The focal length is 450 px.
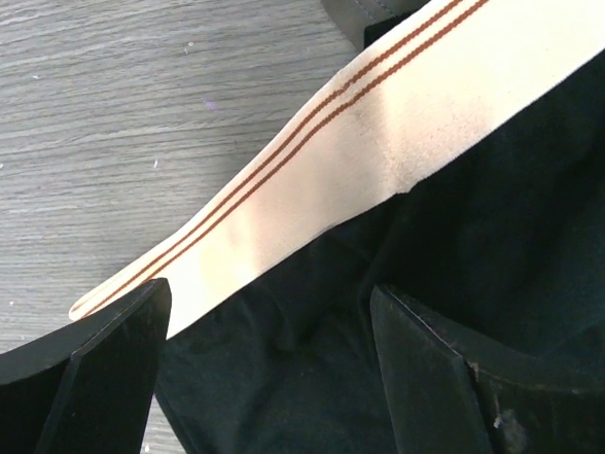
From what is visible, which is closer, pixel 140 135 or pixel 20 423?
pixel 20 423

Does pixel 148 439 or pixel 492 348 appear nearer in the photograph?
pixel 492 348

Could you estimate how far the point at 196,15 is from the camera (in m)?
0.17

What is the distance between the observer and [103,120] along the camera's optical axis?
0.608ft

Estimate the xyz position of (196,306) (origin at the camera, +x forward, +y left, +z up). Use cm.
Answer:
(18.4, 4.5, -3.3)

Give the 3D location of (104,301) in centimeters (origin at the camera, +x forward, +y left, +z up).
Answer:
(19.7, 9.1, -3.4)

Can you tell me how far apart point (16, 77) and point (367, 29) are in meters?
0.15

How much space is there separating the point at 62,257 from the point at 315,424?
13.9 centimetres

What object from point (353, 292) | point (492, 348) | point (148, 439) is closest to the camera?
point (492, 348)

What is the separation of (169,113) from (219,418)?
0.14m

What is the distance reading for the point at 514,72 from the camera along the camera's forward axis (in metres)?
0.13

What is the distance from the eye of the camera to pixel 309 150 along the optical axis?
149 millimetres

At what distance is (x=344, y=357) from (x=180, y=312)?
0.07 m

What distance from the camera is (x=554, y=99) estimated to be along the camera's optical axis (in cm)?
14.0

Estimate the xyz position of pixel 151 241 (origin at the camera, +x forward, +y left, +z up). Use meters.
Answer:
(0.193, 0.067, -0.006)

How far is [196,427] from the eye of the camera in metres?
0.20

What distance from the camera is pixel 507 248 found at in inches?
6.05

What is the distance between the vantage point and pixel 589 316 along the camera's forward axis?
157 mm

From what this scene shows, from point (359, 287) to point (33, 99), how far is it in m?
0.16

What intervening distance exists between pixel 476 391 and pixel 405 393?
0.04m

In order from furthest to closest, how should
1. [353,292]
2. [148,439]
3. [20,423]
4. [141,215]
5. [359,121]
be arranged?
[148,439] > [141,215] > [353,292] > [359,121] > [20,423]

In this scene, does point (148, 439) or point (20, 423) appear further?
point (148, 439)

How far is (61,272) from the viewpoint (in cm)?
20.5
